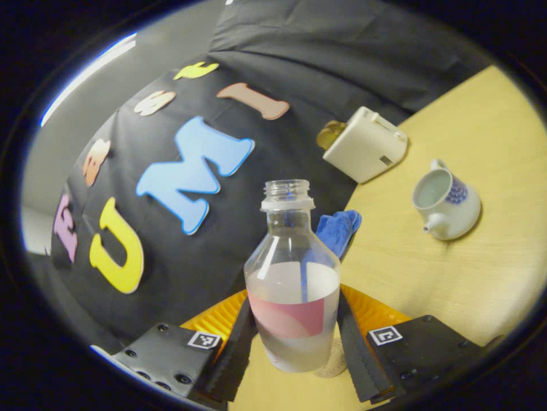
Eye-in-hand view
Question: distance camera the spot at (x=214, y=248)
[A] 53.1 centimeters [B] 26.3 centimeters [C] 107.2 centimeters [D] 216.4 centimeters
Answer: A

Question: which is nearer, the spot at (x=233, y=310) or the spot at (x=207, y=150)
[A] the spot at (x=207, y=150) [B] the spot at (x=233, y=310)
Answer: B

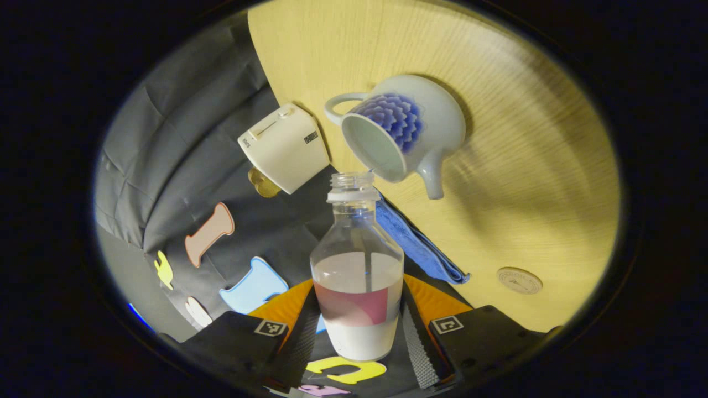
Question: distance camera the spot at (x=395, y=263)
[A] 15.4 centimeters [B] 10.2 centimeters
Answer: B

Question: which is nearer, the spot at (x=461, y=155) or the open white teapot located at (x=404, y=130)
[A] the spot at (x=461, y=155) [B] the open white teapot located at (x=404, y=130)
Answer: B

